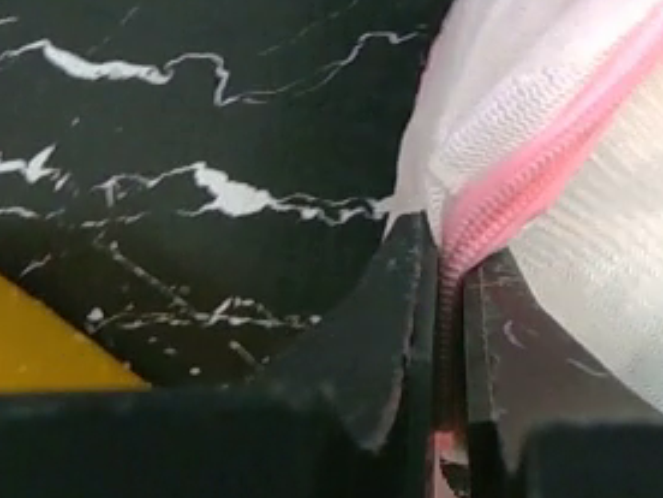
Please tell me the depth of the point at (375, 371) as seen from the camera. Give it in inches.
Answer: The camera is 3.1 inches from the point at (375, 371).
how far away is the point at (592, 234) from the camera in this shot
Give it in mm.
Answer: Estimated at 138 millimeters.
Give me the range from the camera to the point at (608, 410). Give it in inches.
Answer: The camera is 2.8 inches from the point at (608, 410).
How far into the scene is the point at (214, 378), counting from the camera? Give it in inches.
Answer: 12.2 inches from the camera.
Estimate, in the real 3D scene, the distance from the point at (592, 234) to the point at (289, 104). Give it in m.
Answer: 0.187 meters or so.
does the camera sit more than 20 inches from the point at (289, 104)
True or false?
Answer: false
